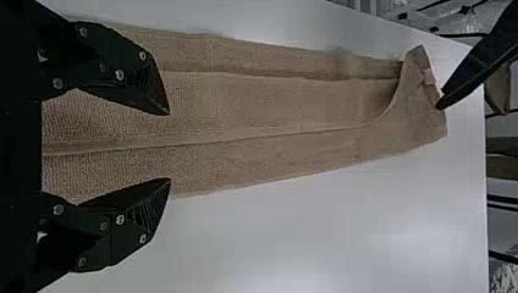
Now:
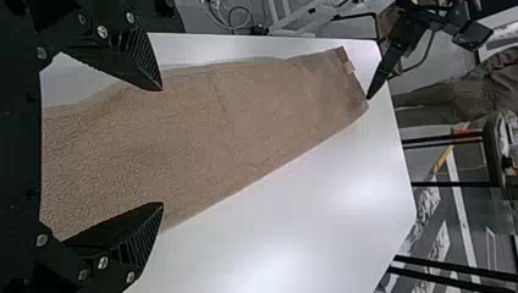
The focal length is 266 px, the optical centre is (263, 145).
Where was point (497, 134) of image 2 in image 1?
out of view
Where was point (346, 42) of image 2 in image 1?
[433, 36]
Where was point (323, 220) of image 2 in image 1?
[331, 268]
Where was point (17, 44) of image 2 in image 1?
on the gripper
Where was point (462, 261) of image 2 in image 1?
out of view
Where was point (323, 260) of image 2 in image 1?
out of view
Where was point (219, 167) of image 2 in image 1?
[170, 147]
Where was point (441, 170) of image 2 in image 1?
out of view
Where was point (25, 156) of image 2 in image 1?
on the gripper
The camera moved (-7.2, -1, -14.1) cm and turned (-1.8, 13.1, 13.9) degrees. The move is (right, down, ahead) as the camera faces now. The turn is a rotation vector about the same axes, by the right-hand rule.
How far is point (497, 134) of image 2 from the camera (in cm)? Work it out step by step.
Match in image 1: out of view, so can't triangulate
Estimated depth ≈ 157.8 cm
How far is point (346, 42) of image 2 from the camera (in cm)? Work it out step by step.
Match in image 1: (433, 36)
Lens distortion: small
Corrected for the turn = (433, 36) rotated by (1.8, -13.1, -13.9) degrees = (331, 10)
Disparity in y = 10 - 42 = -32 px
Pixels from centre = 10 - 145 = -135 px
Depth = (focal length * move down - pixels from centre * move ahead) / disparity = (266 * (-1) - (-135) * (-14.1)) / (-32) = (-266 - 1903.5) / (-32) = -2169.5 / (-32) = 67.8 cm
